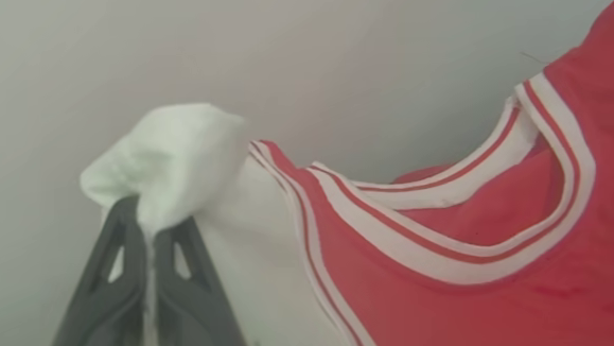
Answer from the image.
farther from camera (the spot at (89, 17) vs the spot at (58, 189)):
the spot at (58, 189)
the spot at (58, 189) / the spot at (298, 41) distance:
217 millimeters
the spot at (0, 28) depth estimate:
286 millimeters
the spot at (298, 41) z distance from camera:
408 millimeters
range to the spot at (56, 176):
361 millimeters
the spot at (32, 150) depth value:
340 millimeters
the spot at (91, 28) observed depth:
318 millimeters
